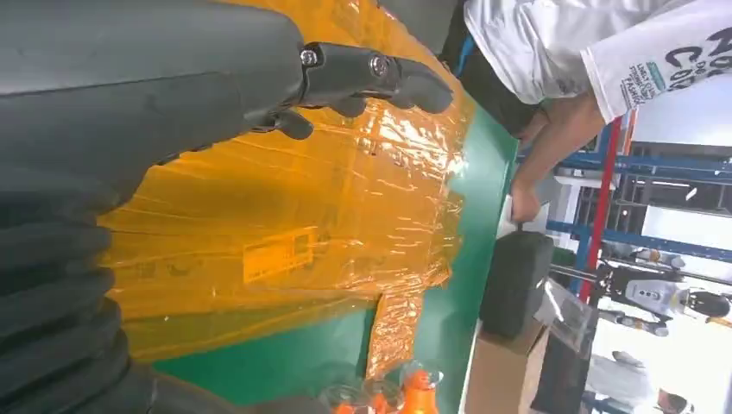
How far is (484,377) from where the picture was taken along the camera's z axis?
90.4 cm

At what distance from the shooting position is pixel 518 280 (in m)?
0.831

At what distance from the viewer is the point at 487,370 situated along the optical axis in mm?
899

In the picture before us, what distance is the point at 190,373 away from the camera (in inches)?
10.87

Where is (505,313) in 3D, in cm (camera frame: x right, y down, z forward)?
(32.3, 23.8, 85.2)

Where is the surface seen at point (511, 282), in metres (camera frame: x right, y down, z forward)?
(0.331, 0.164, 0.837)

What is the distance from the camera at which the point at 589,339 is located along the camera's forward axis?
109.6 centimetres

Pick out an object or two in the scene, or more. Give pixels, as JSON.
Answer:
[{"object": "sheet", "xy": [285, 216]}]

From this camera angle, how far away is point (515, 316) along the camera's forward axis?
0.844 metres

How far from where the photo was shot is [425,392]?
556 mm

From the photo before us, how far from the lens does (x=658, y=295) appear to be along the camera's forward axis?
2.653m
